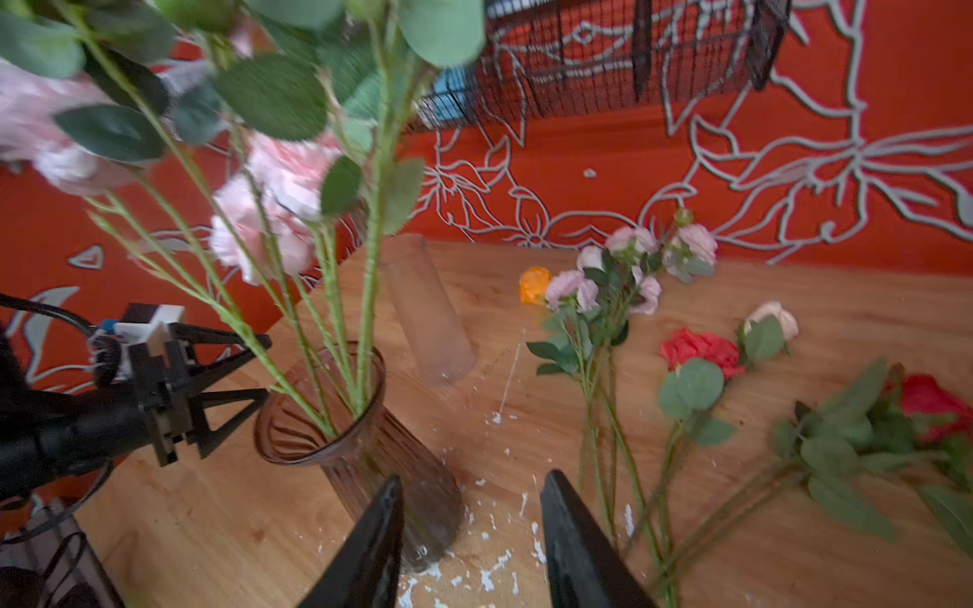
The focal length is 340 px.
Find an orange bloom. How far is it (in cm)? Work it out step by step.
Location: (535, 284)
Edges: (528, 304), (540, 267)
Size in the image = √((540 − 528)² + (304 − 267)²) = 39 px
True size ≈ 6.1 cm
Depth = focal length × true size ÷ size in the image = 340 × 6.1 ÷ 39 = 53.2 cm
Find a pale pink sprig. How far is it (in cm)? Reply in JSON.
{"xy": [631, 274], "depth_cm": 50.6}
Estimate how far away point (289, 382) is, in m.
0.265
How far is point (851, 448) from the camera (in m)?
0.287
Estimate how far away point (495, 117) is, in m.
0.589
